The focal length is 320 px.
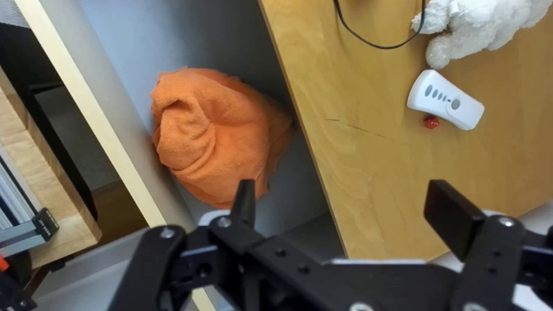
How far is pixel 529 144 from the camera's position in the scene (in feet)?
1.915

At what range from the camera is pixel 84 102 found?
43.9 centimetres

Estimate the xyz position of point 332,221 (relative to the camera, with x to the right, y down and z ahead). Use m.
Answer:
(0.136, 0.168, 0.811)

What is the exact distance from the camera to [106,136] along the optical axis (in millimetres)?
464

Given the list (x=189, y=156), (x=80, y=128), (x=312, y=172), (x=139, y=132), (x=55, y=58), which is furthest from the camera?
(x=80, y=128)

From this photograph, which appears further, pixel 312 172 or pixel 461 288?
pixel 312 172

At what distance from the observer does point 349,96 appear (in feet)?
1.558

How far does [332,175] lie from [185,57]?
1.195 ft

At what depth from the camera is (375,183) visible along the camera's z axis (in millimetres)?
547

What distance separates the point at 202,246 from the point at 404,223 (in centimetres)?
55.0

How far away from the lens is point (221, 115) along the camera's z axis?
1.805 feet

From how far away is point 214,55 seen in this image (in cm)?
62.9

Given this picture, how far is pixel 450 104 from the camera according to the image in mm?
478

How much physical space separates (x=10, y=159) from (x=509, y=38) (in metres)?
0.716

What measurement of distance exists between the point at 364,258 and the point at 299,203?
247 millimetres

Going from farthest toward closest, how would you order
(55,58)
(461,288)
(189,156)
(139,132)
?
(139,132) > (189,156) > (55,58) > (461,288)

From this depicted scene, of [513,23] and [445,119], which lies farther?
[445,119]

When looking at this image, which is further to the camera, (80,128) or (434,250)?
(80,128)

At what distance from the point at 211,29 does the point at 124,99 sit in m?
0.210

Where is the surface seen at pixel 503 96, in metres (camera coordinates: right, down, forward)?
(0.380, -0.101, 0.537)

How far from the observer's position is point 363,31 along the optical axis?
44.8 centimetres

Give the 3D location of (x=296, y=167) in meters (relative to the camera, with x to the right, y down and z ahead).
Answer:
(0.042, 0.029, 0.779)

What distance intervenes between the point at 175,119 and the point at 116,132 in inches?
3.48
